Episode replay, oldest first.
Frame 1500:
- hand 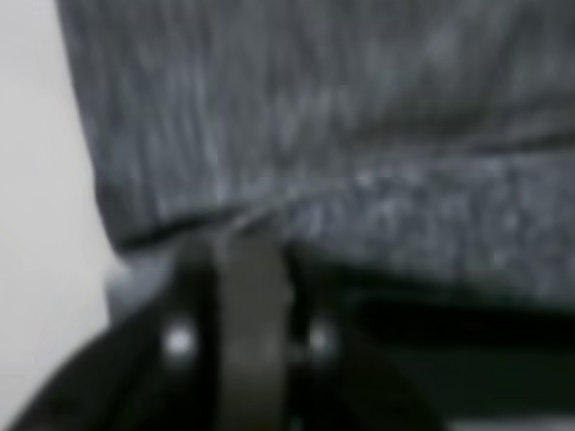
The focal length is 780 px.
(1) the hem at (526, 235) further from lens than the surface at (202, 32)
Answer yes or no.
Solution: no
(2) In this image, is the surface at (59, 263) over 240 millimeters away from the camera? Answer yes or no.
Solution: no
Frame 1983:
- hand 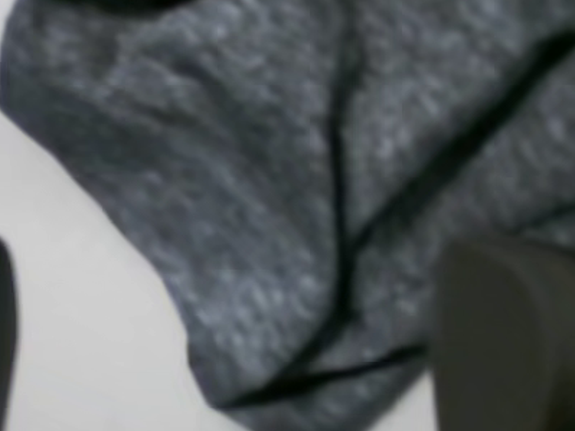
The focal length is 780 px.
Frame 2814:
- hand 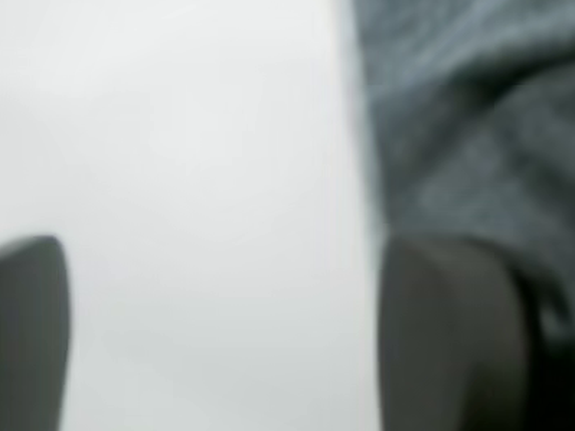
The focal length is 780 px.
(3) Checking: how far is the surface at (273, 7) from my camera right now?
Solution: ~269 millimeters
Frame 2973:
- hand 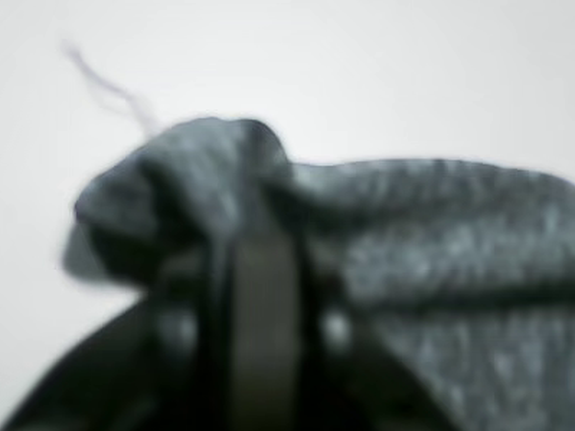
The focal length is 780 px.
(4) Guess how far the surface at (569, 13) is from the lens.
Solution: ~182 millimeters
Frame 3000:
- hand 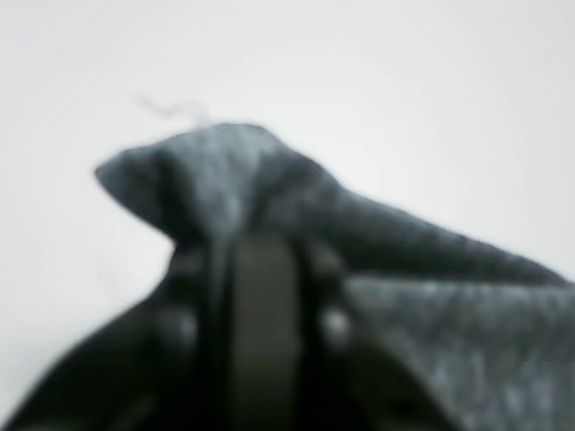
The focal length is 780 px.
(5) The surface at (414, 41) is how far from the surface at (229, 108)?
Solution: ~53 millimeters
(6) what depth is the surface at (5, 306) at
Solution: ~172 millimeters
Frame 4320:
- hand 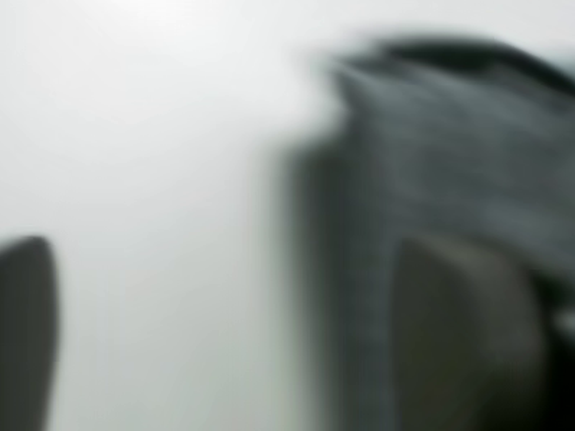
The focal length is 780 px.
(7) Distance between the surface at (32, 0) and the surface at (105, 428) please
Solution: ~107 millimeters
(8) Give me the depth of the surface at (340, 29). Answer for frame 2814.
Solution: ~254 millimeters
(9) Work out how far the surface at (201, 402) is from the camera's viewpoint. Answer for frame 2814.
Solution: ~239 millimeters
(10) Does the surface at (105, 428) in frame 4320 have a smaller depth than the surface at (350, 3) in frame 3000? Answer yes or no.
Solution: yes
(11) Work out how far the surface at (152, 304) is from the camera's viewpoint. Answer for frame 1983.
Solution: ~194 millimeters
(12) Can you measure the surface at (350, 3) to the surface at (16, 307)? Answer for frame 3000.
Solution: ~119 millimeters
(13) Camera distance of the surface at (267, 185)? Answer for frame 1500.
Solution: ~179 millimeters
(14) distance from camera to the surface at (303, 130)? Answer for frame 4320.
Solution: ~204 millimeters
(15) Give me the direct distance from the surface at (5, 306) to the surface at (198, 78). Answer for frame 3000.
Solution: ~76 millimeters
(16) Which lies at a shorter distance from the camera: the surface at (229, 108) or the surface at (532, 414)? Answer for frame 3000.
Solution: the surface at (532, 414)
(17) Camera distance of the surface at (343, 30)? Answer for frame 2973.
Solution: ~167 millimeters
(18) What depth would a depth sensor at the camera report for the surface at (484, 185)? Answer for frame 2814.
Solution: ~217 millimeters
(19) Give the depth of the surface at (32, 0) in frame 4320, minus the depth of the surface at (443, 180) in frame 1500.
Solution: 36 millimeters
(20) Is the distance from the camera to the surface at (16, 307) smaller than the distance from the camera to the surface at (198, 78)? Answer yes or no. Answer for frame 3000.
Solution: yes
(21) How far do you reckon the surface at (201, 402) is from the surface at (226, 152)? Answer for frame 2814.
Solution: ~82 millimeters
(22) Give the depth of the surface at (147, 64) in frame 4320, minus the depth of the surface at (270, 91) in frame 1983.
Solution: 35 millimeters
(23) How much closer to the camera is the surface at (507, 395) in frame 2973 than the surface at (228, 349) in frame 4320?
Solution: 44 millimeters
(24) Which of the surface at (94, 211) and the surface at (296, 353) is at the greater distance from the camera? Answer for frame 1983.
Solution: the surface at (94, 211)
